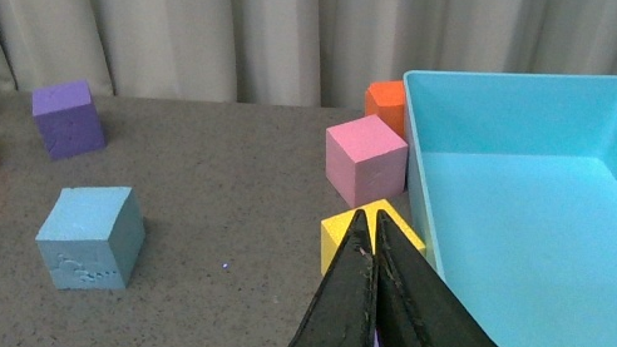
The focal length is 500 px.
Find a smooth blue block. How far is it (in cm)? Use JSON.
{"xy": [92, 236], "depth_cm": 37.7}
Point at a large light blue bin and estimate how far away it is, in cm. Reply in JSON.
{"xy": [562, 192], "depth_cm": 50.9}
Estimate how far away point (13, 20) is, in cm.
63.3
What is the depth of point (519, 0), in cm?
58.0
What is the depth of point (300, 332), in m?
0.069
